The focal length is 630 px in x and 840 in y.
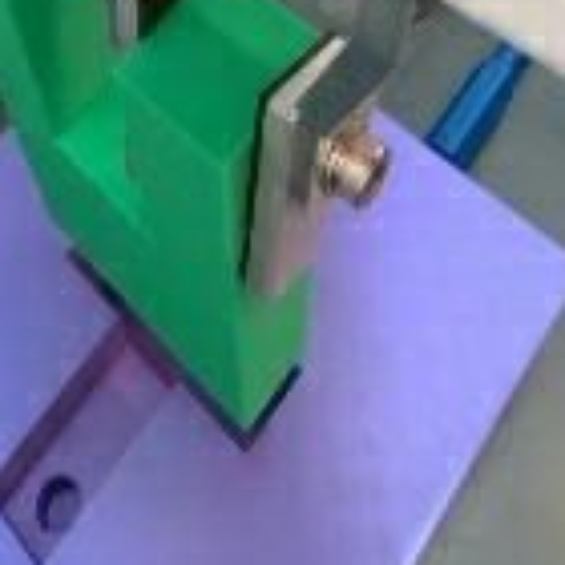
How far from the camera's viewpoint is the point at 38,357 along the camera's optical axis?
24.8cm

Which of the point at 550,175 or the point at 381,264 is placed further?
the point at 550,175

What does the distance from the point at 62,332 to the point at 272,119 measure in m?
0.170

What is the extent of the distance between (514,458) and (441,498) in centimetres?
7.8

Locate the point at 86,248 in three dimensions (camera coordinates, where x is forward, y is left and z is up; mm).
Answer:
(212, 67, 9)

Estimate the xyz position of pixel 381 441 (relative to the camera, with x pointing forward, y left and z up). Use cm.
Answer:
(24.0, -3.6, -4.4)

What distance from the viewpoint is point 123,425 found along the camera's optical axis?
26.0cm

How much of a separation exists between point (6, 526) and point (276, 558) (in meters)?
0.101

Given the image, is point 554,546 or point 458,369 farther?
point 554,546

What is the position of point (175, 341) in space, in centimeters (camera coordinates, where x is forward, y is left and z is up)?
(19.3, 3.3, -1.4)

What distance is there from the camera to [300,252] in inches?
5.38

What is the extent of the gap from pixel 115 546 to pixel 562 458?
0.198 meters

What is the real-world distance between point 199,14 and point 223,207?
0.106 feet

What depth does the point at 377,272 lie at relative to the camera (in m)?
0.268

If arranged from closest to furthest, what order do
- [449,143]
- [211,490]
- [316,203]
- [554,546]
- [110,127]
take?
[316,203] < [110,127] < [211,490] < [554,546] < [449,143]

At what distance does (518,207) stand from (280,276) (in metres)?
0.245

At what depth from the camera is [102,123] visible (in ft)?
0.592

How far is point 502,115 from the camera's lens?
1.201 ft

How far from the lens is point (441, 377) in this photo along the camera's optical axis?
0.822ft

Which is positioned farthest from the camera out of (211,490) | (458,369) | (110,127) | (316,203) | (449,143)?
(449,143)

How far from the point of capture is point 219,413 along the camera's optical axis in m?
0.238

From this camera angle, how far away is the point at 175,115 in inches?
4.78

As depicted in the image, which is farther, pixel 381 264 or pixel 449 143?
pixel 449 143
